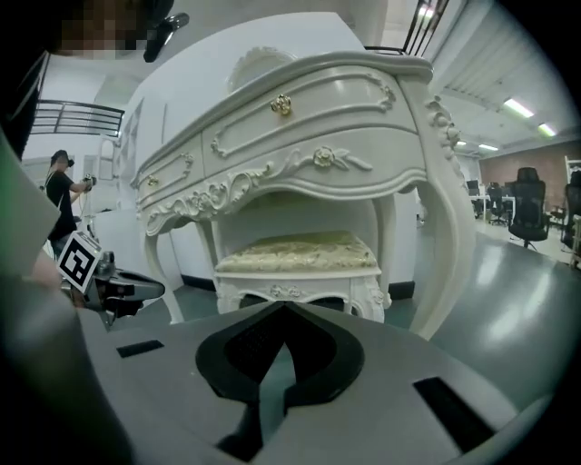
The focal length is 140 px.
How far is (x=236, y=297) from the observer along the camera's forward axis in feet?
0.952

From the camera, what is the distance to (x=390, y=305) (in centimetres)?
54.3

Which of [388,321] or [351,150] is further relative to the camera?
[388,321]

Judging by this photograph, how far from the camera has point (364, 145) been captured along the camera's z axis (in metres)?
0.154

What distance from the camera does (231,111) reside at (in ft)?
0.701

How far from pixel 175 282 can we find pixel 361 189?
145.3 centimetres

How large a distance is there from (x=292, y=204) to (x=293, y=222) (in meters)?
0.082

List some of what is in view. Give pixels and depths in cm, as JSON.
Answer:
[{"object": "stool", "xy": [299, 268], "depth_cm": 25.5}]

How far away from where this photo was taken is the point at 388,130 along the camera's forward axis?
142 mm

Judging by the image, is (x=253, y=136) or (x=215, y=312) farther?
(x=215, y=312)

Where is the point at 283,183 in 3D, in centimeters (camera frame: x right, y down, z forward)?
(-1.1, -6.8, 19.6)

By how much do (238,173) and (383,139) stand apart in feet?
0.742

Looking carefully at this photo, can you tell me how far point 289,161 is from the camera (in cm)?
18.6

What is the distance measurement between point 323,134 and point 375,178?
0.092m

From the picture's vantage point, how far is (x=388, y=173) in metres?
0.148

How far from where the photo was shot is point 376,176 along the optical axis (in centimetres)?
15.2

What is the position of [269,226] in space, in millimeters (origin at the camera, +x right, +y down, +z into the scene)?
(-106, -16, 657)
